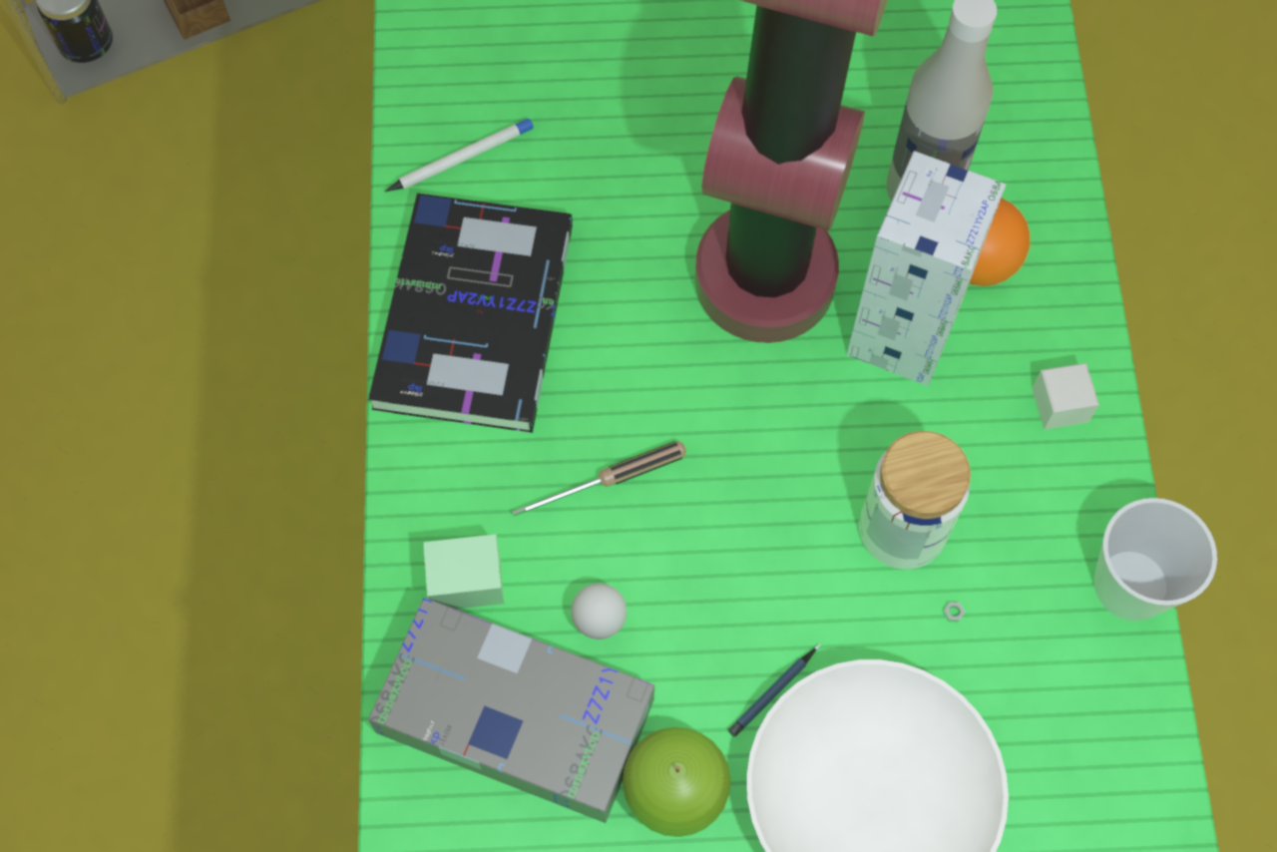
how far is the screwdriver seen at (622,471) from the spot at (821,784) in real life
I need it in m. Reply in plain English.
Answer: Between the spot at (821,784) and the screwdriver seen at (622,471), the distance is 0.27 m.
how far is the bottle seen at (948,95) from the spot at (1117,536) in real life
I need it in m. Reply in plain English.
Answer: Between the spot at (1117,536) and the bottle seen at (948,95), the distance is 0.34 m.
how far is the spot at (591,707) from the box seen at (922,266) in real life
I need it in m. Reply in plain English.
Answer: Between the box seen at (922,266) and the spot at (591,707), the distance is 0.38 m.
how far is the spot at (564,637) from the ball seen at (599,611) in real life
I need it in m. Reply in plain English.
Answer: Between the ball seen at (599,611) and the spot at (564,637), the distance is 0.05 m.
